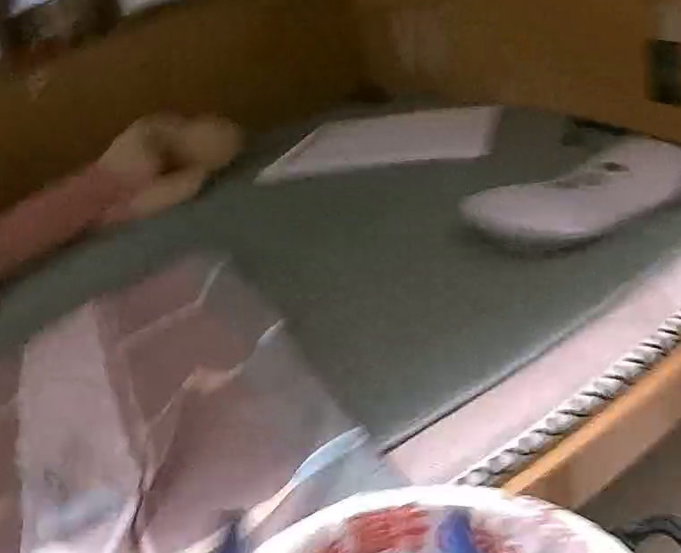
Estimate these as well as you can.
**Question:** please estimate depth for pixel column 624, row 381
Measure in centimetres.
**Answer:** 47.0 cm

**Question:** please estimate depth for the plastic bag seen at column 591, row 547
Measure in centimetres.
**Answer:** 23.8 cm

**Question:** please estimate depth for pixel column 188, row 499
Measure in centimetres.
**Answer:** 42.7 cm

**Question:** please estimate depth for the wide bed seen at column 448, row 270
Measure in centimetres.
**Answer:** 67.2 cm

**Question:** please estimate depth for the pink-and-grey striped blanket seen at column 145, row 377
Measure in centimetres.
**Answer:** 61.4 cm

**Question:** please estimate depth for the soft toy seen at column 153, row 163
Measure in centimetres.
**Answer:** 126.0 cm

